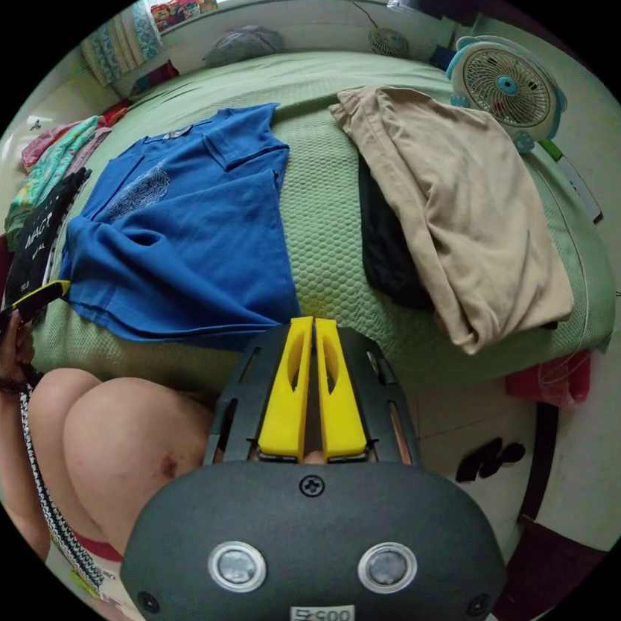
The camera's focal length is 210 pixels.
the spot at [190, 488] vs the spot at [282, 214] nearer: spot at [190, 488]
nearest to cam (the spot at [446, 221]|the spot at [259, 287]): spot at [446, 221]
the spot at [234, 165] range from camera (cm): 22
